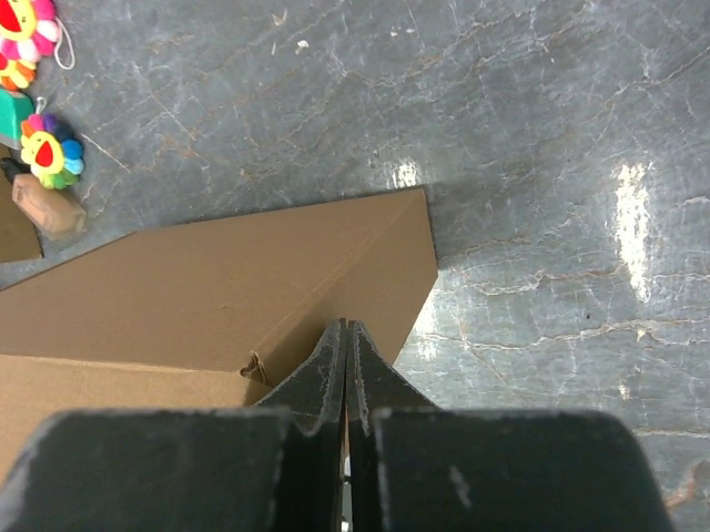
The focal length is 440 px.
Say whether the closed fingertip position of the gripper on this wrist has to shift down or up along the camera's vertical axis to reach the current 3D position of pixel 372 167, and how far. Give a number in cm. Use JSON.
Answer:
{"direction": "up", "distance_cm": 8.8}

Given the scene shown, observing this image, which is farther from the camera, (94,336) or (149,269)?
(149,269)

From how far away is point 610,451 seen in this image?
0.032 m

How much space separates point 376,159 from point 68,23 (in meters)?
0.310

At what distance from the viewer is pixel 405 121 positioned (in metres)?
0.273

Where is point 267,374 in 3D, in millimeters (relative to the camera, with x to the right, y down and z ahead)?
(-24, 30, 121)

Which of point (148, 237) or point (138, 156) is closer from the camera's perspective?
point (148, 237)

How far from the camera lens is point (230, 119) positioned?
33.0 cm

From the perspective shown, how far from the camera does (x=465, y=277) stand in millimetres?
286

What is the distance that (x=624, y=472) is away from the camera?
0.031 meters

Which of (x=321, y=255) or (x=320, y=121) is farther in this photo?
(x=320, y=121)

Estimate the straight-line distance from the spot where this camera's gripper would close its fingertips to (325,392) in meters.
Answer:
0.065

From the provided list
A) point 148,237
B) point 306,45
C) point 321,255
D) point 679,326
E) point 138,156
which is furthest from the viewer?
point 138,156

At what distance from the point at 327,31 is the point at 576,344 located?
253mm

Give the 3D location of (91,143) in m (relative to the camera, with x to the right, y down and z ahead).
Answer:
(-0.247, -0.117, 0.406)

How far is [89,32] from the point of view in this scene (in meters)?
0.366

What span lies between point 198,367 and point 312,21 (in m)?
0.248

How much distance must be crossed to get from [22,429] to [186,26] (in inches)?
11.54

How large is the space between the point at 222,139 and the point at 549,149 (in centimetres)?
23.6

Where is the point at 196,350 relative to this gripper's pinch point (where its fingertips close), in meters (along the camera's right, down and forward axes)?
(-0.044, 0.004, -0.021)

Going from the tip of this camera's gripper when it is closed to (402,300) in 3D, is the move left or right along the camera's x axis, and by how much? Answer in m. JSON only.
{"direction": "right", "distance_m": 0.027}

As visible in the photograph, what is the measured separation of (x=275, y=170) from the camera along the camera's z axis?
1.069ft

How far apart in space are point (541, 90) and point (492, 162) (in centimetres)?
4.6

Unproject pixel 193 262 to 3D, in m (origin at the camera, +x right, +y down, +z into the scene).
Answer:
(-0.082, -0.003, 0.224)

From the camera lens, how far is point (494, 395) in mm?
301

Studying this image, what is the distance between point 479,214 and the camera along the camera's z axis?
0.270m

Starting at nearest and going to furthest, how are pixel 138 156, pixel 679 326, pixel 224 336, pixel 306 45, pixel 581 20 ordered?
pixel 224 336 < pixel 581 20 < pixel 679 326 < pixel 306 45 < pixel 138 156
